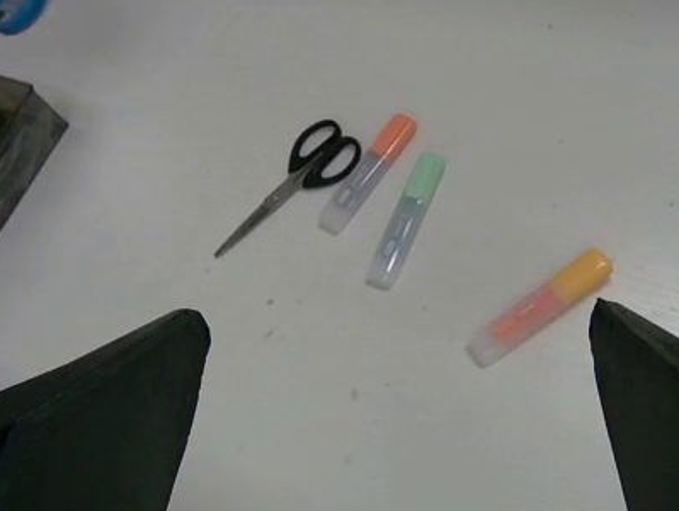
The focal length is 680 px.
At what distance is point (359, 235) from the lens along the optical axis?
1.826 feet

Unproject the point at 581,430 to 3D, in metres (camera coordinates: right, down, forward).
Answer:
(0.164, 0.119, 0.444)

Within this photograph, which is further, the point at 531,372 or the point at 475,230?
the point at 475,230

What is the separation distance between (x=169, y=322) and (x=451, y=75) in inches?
19.86

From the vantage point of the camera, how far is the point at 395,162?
0.573 m

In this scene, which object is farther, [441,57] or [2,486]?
[441,57]

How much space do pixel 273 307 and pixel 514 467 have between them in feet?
0.743

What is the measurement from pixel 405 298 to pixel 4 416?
440 millimetres

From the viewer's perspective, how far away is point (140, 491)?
12.1cm

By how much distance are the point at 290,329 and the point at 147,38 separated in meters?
0.383

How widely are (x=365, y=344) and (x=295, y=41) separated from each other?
321mm

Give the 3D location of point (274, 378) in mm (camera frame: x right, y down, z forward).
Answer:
(-49, 95, 532)

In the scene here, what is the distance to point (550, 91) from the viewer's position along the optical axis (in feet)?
1.813

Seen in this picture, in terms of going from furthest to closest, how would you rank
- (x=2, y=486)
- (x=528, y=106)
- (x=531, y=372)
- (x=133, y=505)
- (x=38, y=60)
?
(x=38, y=60), (x=528, y=106), (x=531, y=372), (x=133, y=505), (x=2, y=486)

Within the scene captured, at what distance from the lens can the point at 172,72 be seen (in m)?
0.701

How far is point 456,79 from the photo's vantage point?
588mm

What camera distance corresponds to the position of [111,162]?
0.676 m

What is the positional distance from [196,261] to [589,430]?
34.9 centimetres

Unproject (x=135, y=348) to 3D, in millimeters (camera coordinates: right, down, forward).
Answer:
(-35, 16, 121)

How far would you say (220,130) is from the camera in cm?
64.9

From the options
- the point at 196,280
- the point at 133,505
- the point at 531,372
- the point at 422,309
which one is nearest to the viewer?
the point at 133,505

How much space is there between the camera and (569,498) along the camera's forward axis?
0.431 metres

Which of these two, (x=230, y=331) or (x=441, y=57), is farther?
(x=441, y=57)
